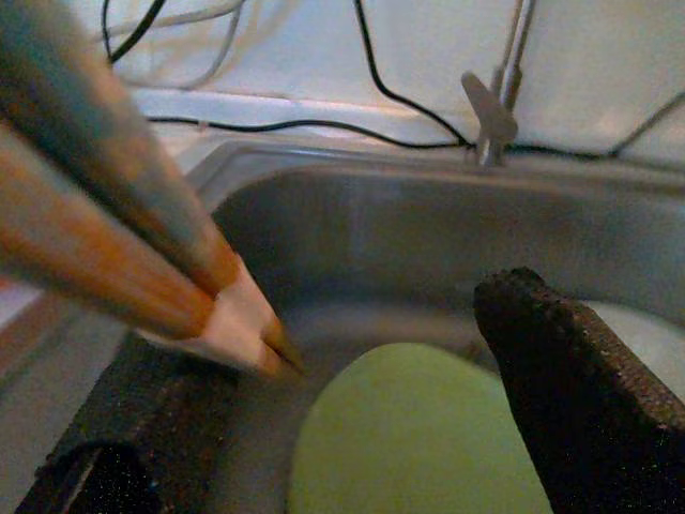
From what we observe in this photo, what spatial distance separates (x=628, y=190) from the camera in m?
0.398

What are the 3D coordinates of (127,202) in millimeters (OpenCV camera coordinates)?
(-29, -6, 56)

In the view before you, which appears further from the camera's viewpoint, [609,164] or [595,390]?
[609,164]

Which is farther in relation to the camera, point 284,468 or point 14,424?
point 284,468

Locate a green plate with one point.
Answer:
(419, 439)

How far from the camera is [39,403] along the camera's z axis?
0.402ft

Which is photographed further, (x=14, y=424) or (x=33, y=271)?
(x=14, y=424)

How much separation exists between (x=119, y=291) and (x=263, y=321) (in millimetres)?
25

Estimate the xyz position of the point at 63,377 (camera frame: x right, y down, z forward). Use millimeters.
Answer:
(-88, 40, 133)

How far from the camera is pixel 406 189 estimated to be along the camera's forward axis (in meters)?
0.393

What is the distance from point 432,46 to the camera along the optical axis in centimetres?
41.9

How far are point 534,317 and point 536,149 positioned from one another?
0.451 meters

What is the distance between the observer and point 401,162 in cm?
40.2

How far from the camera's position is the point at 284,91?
1.460 ft

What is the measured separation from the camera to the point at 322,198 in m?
0.380

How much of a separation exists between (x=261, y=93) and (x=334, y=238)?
0.586 ft

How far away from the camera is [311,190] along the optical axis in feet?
1.226

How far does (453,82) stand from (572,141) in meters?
0.151
